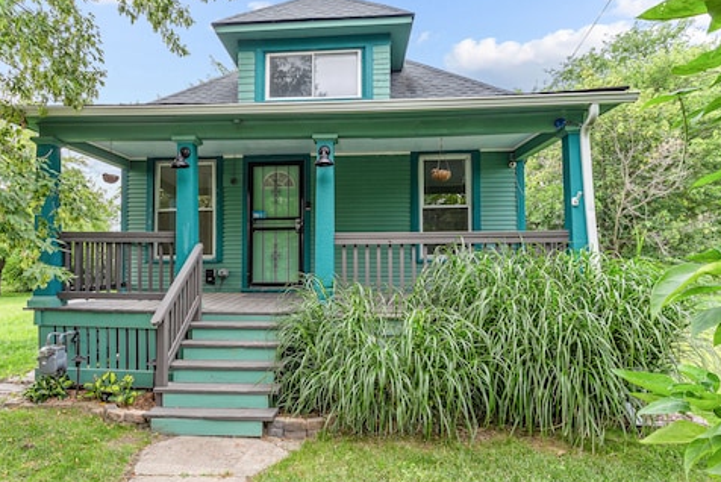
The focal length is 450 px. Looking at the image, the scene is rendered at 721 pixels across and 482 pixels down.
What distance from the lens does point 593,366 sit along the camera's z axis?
13.4 feet

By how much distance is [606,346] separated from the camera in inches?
156

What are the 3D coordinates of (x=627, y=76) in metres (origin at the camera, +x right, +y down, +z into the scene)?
(8.53, -5.29, 15.28)

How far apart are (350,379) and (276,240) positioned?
3.88 meters

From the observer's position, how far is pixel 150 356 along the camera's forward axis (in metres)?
4.92

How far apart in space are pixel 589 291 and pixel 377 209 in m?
3.73

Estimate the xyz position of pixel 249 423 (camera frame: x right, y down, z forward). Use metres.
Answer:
(-1.02, 1.65, 4.00)

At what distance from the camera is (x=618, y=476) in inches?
132

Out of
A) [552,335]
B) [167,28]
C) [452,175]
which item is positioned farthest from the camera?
[452,175]

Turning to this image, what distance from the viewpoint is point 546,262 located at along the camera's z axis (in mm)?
4702

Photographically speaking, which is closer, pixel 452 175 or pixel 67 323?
pixel 67 323

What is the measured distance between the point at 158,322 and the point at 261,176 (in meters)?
3.71

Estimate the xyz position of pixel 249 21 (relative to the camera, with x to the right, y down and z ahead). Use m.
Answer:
(-1.78, -3.45, 7.02)

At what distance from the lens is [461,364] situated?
13.4ft

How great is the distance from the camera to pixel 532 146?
6751 mm

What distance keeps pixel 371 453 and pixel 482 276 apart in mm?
2012

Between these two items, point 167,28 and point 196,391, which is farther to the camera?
point 167,28

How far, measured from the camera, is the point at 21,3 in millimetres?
4694

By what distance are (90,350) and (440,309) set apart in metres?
3.97

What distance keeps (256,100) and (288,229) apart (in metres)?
2.14

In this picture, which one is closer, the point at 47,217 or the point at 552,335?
the point at 552,335

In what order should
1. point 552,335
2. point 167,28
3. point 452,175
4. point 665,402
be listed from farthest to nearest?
1. point 452,175
2. point 167,28
3. point 552,335
4. point 665,402

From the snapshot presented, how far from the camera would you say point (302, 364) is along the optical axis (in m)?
4.23
